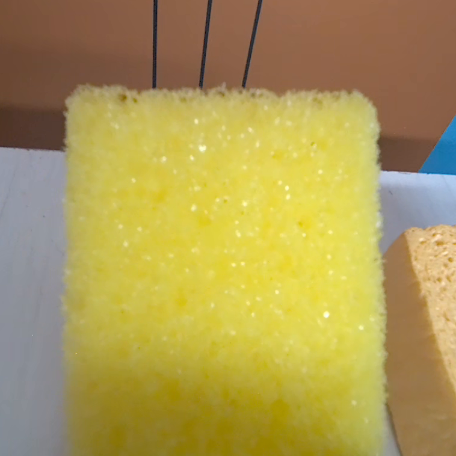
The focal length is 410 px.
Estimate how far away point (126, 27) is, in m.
0.294
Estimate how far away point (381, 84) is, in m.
0.344
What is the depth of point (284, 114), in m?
0.079
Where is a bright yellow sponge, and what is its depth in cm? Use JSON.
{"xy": [225, 294], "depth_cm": 7.5}
